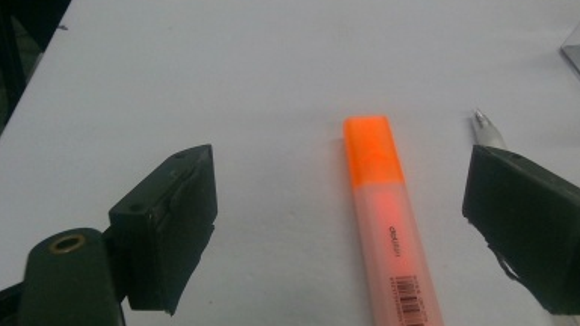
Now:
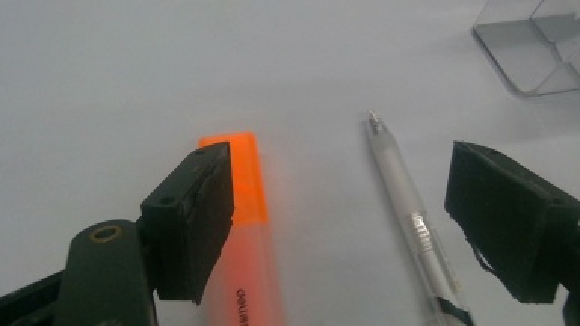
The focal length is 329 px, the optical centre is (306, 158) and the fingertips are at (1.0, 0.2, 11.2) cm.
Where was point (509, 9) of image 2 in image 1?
out of view
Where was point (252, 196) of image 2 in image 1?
[390, 161]
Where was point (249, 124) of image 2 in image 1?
[379, 110]
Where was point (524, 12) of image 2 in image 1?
out of view
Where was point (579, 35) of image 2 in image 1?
out of view
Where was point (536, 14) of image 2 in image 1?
out of view
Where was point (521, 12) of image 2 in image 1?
out of view
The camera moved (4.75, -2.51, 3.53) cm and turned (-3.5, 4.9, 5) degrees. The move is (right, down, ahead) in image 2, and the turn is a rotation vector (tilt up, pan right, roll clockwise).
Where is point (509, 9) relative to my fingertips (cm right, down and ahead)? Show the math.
In image 1: out of view, so can't triangulate
Depth ≈ 19.3 cm
Right of the camera ≈ 12.1 cm
Down from the camera ≈ -8.8 cm
Offset = (right, down, depth) − fingertips = (12.1, -8.8, 19.3) − (1.0, 0.2, 11.2) = (11.1, -9.0, 8.1) cm
Would the fingertips close on that exact spot? no
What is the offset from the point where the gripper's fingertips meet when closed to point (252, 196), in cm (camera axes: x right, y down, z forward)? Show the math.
In image 1: (390, 161)
Lens distortion: small
Without the rotation = (390, 161) rotated by (3.5, -4.9, -5) degrees = (360, 135)
Disparity in x = 360 − 252 = 108 px
Pixels from centre = 360 − 306 = 54 px
Depth = (focal length × move right − pixels from centre × move ahead) ÷ disparity = (329 × 4.75 − 54 × 3.53) ÷ 108 = (1562.75 − 190.62) ÷ 108 = 1372.13 ÷ 108 = 12.7 cm
Right of the camera = (x − centre x) × depth ÷ focal length = (252 − 306) × 12.7 ÷ 329 = -2.1 cm
Down from the camera = (y − centre y) × depth ÷ focal length = (196 − 158) × 12.7 ÷ 329 = 1.5 cm
Offset = (right, down, depth) − fingertips = (-2.1, 1.5, 12.7) − (1.0, 0.2, 11.2) = (-3.1, 1.3, 1.5) cm
Would the fingertips close on that exact spot? maybe
